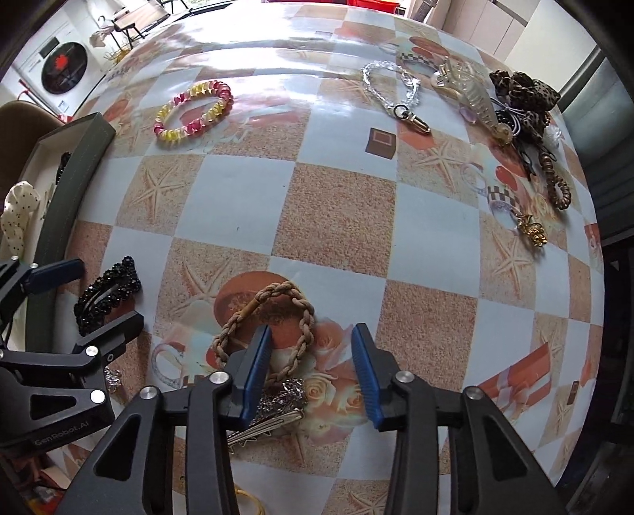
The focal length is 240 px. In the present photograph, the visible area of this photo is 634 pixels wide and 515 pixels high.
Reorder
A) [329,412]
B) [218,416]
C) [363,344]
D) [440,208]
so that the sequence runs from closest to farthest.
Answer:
[218,416] → [363,344] → [329,412] → [440,208]

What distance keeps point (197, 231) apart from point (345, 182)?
0.317ft

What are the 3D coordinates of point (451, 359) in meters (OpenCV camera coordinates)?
(0.085, 0.054, 0.123)

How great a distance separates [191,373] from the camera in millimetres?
123

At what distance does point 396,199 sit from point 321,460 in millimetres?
167

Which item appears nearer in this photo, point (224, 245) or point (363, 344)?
point (363, 344)

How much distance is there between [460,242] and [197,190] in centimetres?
17.6

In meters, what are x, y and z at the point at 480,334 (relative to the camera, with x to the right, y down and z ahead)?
(0.109, 0.041, 0.125)

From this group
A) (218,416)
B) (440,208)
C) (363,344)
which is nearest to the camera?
(218,416)

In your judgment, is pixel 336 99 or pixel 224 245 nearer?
pixel 224 245

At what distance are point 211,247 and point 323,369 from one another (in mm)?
95

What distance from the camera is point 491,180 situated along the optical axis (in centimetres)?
14.5

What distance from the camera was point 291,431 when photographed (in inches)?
4.59

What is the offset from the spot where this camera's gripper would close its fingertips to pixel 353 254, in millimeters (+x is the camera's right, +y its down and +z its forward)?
(23, -45, 6)

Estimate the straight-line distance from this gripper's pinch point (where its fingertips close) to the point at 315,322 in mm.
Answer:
9

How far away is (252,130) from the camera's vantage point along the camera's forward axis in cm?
15.2

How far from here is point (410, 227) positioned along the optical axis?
138 mm

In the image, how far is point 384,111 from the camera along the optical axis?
15.5 centimetres

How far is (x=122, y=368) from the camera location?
0.12 meters

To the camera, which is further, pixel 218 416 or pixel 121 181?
pixel 121 181

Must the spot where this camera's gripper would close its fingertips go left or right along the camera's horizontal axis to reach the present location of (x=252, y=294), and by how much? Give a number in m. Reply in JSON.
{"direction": "left", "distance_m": 0.033}

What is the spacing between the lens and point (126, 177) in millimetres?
149

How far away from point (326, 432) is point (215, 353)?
7.7cm

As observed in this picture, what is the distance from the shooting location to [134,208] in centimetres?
14.3

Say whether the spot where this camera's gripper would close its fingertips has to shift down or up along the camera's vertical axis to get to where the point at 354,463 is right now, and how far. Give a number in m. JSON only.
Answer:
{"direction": "down", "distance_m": 0.080}

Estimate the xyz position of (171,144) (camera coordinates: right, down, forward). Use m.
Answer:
(-0.112, -0.101, 0.153)

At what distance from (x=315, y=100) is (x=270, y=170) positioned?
76 mm
